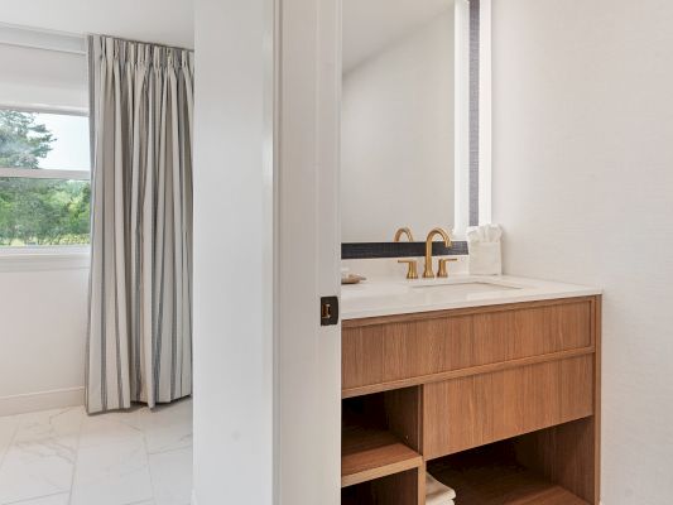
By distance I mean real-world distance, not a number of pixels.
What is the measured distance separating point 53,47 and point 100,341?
1844mm

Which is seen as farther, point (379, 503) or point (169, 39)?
point (169, 39)

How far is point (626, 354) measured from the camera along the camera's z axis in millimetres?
1549

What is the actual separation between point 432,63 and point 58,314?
8.77 ft

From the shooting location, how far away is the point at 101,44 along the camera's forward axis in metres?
2.84

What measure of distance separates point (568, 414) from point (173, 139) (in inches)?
105

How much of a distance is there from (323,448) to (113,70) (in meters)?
2.77

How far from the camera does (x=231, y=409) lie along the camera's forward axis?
4.36 ft

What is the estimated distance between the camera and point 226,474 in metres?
1.37

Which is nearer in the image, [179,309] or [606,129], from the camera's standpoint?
[606,129]

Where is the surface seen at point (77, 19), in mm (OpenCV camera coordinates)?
(-1479, -1331, 2623)

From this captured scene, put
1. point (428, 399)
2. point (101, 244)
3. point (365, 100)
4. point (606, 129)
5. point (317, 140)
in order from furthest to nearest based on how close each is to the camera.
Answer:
point (101, 244) > point (365, 100) > point (606, 129) > point (428, 399) > point (317, 140)

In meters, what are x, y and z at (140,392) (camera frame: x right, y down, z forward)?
(-1.27, 0.91, 2.99)

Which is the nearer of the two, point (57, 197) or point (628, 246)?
point (628, 246)

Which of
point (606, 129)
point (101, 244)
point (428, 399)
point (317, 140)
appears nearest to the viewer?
point (317, 140)

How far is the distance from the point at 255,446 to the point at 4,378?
8.22 ft

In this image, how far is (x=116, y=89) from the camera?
2842 millimetres

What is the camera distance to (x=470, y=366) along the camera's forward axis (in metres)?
1.37

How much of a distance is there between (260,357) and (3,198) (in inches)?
107

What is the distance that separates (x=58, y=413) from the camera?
2834 millimetres

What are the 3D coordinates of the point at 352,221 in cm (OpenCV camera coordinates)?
(7, -13, 195)

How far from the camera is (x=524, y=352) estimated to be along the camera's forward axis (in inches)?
58.4

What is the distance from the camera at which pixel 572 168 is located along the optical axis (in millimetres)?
1694
